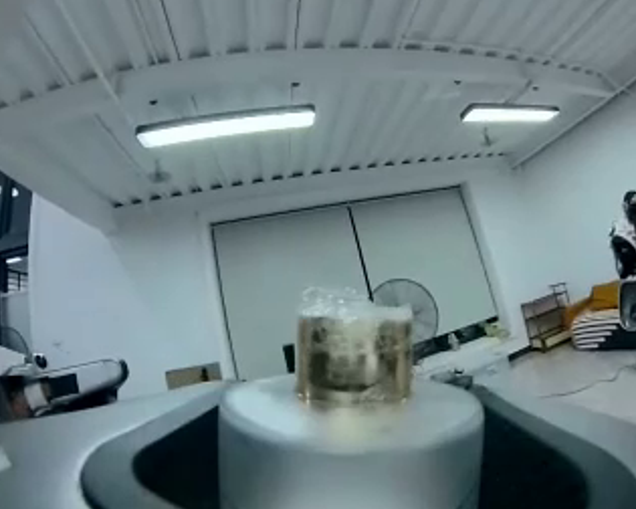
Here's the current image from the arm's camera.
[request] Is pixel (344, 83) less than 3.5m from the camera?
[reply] Yes.
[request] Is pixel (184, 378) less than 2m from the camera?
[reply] No.
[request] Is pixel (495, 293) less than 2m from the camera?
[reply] No.
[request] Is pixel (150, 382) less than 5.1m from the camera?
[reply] Yes.
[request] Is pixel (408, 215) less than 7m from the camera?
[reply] Yes.
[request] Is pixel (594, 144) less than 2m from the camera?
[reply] No.
